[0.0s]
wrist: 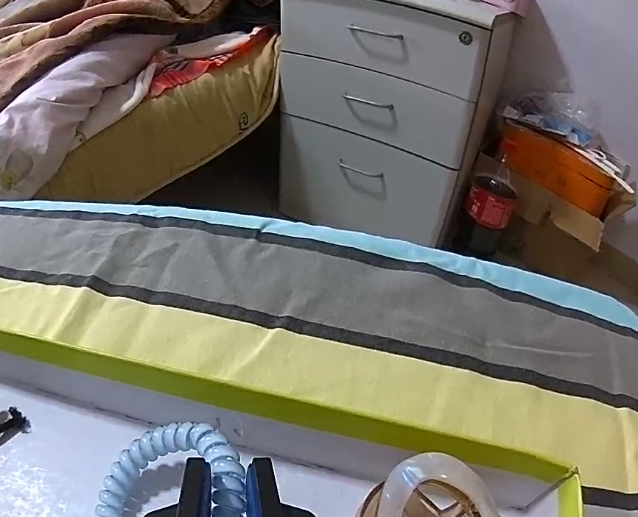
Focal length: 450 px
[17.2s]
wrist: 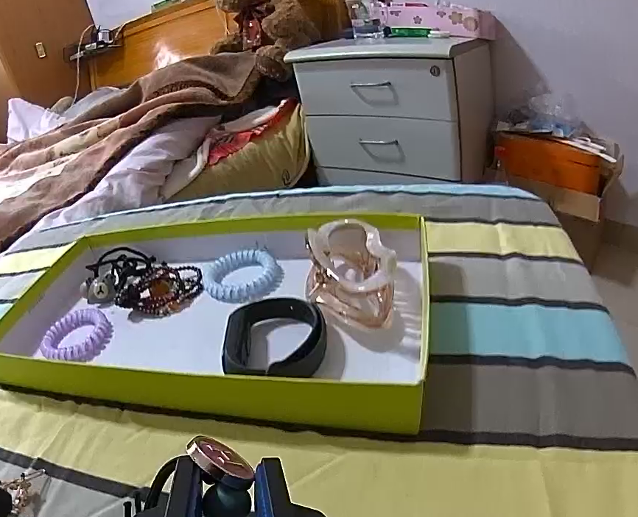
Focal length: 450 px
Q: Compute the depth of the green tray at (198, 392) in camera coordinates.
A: roughly 20.0 cm
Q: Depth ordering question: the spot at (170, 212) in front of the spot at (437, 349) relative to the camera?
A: no
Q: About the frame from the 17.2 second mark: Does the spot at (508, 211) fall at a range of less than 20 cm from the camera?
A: no
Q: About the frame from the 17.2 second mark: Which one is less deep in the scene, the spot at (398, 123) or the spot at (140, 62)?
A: the spot at (398, 123)
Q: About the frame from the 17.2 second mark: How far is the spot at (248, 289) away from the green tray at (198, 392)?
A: roughly 9.9 cm
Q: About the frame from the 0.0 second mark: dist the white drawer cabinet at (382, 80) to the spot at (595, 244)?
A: roughly 56.0 cm
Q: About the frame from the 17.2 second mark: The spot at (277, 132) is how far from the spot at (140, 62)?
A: roughly 119.1 cm
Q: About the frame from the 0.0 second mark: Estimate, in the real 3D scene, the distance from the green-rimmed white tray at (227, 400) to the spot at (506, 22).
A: roughly 97.5 cm
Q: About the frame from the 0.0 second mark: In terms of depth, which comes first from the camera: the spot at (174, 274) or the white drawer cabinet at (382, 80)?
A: the spot at (174, 274)
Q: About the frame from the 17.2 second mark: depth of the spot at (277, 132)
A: roughly 110.0 cm
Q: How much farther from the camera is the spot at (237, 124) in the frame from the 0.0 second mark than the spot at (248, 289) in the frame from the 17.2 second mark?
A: 57.0 cm
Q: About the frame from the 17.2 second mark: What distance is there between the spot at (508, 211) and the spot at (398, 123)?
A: roughly 68.7 cm
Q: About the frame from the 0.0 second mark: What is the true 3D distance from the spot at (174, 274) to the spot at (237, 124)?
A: roughly 71.2 cm
